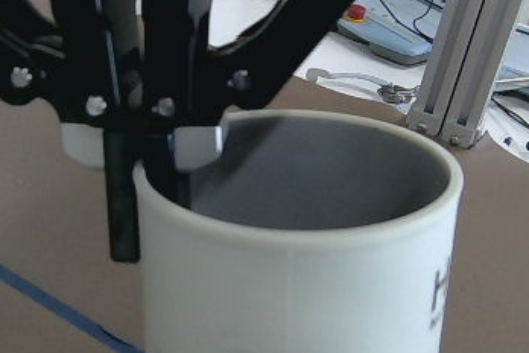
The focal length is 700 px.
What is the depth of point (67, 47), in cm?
16.8
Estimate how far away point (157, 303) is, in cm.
15.4
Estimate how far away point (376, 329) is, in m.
0.14
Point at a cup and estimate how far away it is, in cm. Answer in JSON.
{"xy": [295, 283], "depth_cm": 13.2}
